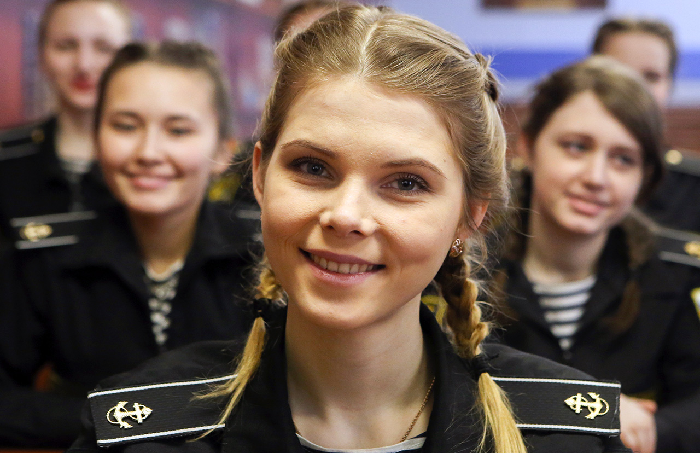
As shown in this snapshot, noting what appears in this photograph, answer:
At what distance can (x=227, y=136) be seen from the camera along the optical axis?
241 centimetres

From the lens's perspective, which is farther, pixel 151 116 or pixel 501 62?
pixel 501 62

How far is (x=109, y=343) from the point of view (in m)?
2.19

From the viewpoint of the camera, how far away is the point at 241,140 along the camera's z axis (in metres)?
3.18

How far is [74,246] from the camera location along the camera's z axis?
88.4 inches

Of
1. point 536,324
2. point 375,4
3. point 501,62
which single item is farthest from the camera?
point 501,62

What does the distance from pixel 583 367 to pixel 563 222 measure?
385 mm

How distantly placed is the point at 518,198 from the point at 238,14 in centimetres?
210

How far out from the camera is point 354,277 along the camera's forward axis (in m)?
1.19

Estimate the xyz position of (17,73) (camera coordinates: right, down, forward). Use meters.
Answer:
(-1.28, -0.59, 3.07)

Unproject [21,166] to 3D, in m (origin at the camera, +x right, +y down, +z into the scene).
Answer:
(-1.18, -0.21, 2.87)

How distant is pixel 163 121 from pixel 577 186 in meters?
1.13

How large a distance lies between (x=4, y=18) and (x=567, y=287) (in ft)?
7.28

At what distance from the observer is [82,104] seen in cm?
284

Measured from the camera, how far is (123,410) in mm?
1300

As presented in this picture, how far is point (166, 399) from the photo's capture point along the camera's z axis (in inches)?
52.3

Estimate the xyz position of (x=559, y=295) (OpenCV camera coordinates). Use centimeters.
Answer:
(58, 19, 220)

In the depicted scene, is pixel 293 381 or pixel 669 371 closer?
pixel 293 381

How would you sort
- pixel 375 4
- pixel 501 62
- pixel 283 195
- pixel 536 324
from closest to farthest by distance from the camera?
pixel 283 195 < pixel 375 4 < pixel 536 324 < pixel 501 62

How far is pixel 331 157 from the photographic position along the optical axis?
1.19 metres

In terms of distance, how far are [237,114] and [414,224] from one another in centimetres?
284

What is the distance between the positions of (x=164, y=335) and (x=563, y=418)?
120 cm

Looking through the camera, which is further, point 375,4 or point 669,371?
point 669,371
